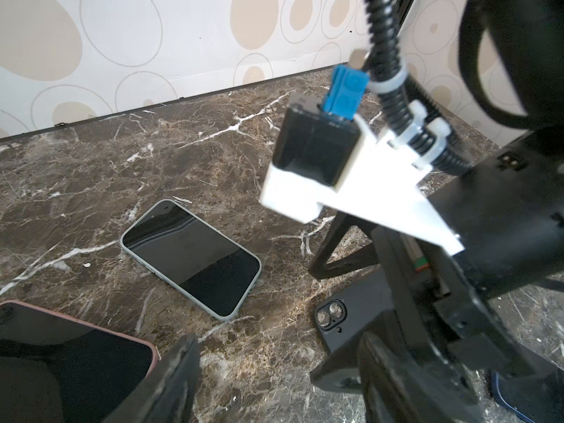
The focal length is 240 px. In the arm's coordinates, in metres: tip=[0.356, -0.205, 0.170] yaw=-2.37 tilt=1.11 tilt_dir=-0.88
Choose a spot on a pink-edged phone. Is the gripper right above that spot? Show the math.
Pink-edged phone: pixel (38, 366)
Spot straight below the gripper: (250, 379)
Offset right in the image ≈ -0.175 m
Offset up in the image ≈ 0.008 m
Image right, in the arm's axes = (cos(yaw), sin(yaw)) = (cos(-2.37), sin(-2.37)) = (-0.717, -0.697)
Image up, in the arm's axes = (-sin(yaw), cos(yaw)) = (0.697, -0.717)
Move = offset right * image right + offset up * image up = -0.175 * (-0.717, -0.697) + 0.008 * (0.697, -0.717) = (0.131, 0.116) m
Goal = tip + move = (0.356, -0.205) + (0.131, 0.116) = (0.487, -0.089) m
Length of the move = sqrt(0.131^2 + 0.116^2) = 0.175 m
Lined up (within 0.02 m)? 0.175 >= 0.02, so no
